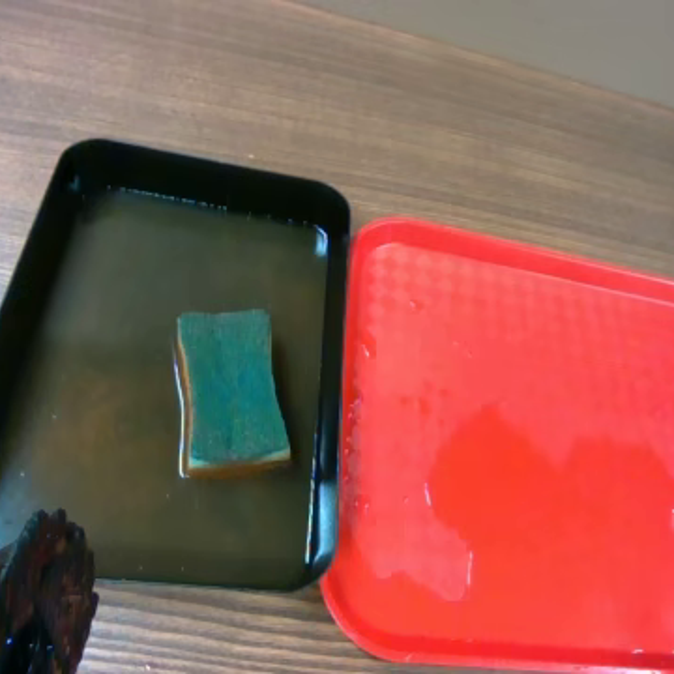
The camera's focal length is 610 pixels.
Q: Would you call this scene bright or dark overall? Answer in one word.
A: Bright
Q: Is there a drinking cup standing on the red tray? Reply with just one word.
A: No
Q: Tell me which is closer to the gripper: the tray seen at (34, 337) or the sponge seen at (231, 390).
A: The sponge.
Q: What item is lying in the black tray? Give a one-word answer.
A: Sponge
